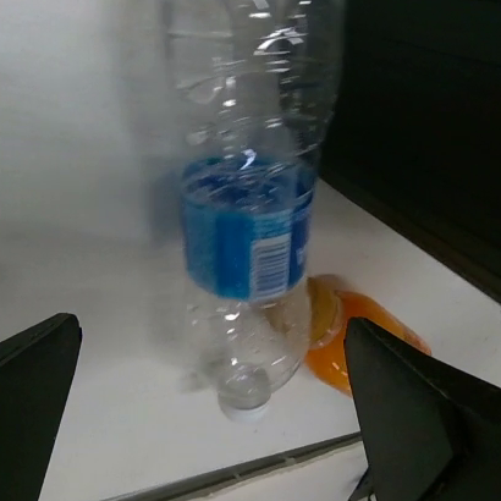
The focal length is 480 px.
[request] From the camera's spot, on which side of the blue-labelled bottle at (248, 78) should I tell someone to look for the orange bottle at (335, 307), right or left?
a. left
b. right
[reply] b
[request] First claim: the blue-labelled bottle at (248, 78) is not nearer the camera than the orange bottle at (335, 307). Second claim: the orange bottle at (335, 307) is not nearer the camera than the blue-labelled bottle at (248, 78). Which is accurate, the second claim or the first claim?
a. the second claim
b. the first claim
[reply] a
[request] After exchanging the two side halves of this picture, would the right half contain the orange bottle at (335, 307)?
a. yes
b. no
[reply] b
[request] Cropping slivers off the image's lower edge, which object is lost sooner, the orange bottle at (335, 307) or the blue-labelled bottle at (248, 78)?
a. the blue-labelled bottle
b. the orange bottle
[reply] b
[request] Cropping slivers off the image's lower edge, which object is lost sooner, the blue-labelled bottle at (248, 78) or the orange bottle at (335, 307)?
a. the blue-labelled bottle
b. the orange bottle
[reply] b
